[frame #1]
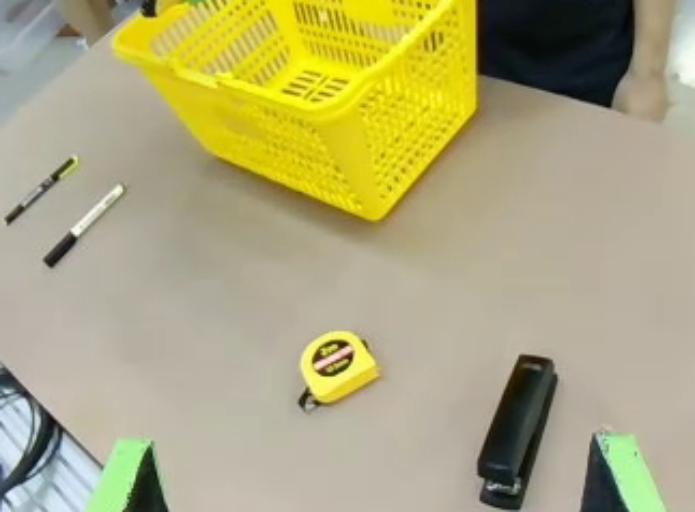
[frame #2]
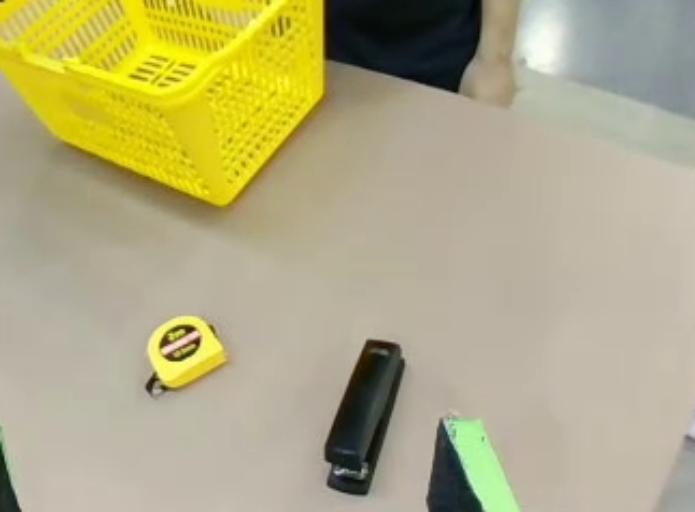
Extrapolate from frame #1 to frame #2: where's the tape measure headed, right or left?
left
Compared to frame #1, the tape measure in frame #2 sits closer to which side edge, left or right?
left
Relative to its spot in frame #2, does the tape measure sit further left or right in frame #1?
right
